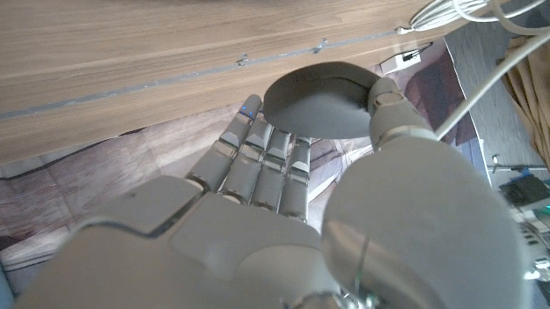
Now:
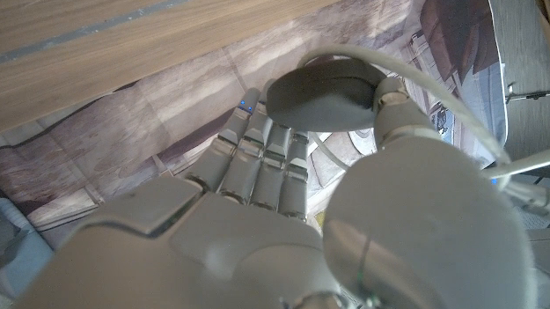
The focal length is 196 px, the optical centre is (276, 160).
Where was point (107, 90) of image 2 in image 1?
[114, 134]
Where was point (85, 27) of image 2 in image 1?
[106, 92]
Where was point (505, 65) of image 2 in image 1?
[485, 140]
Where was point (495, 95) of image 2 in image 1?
[478, 166]
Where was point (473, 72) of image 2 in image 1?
[456, 144]
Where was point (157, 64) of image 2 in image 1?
[164, 116]
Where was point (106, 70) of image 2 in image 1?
[116, 120]
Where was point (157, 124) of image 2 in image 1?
[154, 169]
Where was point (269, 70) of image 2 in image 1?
hidden
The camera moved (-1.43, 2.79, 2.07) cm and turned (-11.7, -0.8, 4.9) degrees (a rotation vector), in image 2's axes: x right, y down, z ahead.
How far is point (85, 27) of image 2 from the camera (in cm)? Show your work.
Match in image 1: (106, 92)
Lens distortion: small, but non-square pixels can throw off triangulation
Depth by eye ~ 24.8 cm
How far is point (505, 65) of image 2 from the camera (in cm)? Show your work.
Match in image 1: (485, 140)
Lens distortion: small, but non-square pixels can throw off triangulation
Depth by eye ~ 92.3 cm
